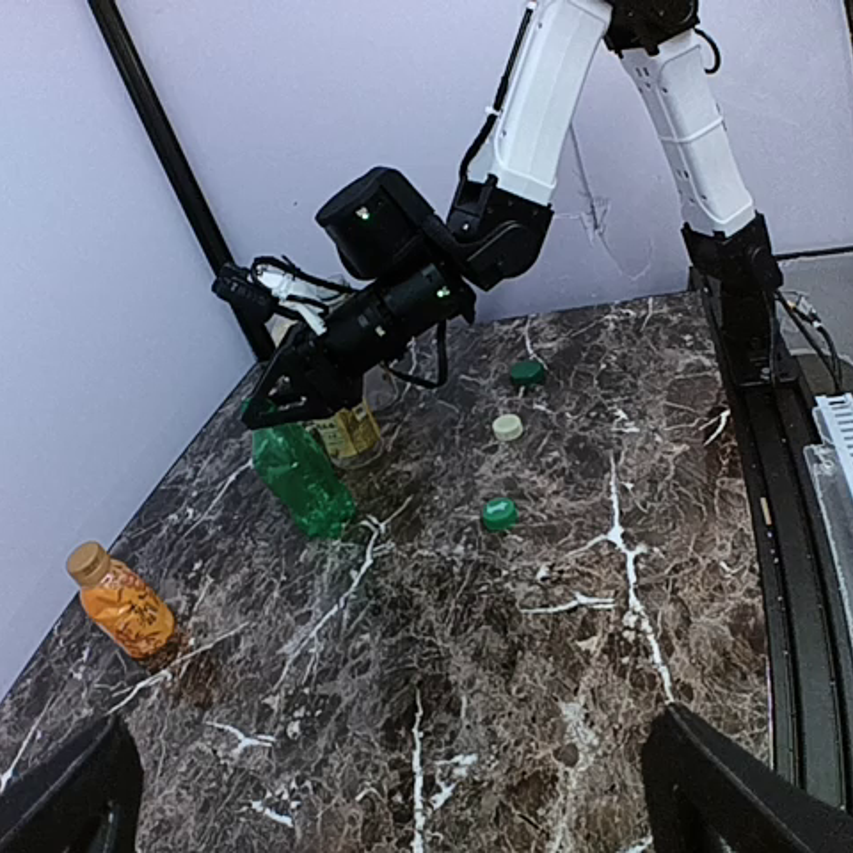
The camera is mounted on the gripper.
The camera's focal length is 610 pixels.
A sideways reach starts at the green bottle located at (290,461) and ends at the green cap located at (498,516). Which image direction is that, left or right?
Right.
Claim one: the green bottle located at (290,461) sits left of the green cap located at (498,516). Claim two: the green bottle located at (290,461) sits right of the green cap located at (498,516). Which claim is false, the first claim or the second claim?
The second claim.
